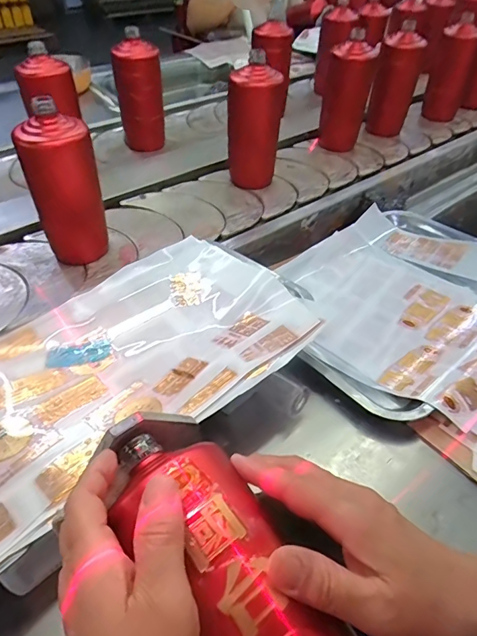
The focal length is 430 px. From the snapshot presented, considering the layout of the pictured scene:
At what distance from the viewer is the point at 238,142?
69.3cm

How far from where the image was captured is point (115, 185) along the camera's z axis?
0.728 meters

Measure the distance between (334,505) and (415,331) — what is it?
0.333 meters

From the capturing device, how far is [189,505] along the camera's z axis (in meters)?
0.227

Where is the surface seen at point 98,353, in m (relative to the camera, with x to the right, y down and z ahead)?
(-0.138, 0.035, 0.427)

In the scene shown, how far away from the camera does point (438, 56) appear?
900mm

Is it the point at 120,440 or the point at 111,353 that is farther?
the point at 111,353

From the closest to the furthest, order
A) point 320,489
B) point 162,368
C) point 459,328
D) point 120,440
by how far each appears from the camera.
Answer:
point 320,489, point 120,440, point 162,368, point 459,328

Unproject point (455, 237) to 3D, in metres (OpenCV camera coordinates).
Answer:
(0.324, -0.120, 0.650)

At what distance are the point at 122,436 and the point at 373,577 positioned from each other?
0.161 metres

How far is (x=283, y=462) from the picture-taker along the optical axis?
266 mm

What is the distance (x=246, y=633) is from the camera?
0.654 ft

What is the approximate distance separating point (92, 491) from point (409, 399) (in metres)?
0.316

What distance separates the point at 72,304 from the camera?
0.474 m

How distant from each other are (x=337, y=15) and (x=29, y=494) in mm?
1072

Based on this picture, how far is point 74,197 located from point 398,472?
467 mm

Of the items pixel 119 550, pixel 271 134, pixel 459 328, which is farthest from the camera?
pixel 271 134

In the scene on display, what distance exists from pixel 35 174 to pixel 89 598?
454 millimetres

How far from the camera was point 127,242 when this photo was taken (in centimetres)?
62.2

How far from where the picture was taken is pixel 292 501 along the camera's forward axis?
0.792ft

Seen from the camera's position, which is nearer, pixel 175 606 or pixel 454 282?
pixel 175 606

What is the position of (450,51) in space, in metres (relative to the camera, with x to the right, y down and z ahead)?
(0.417, -0.524, 0.856)

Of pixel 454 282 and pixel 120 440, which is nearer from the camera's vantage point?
pixel 120 440
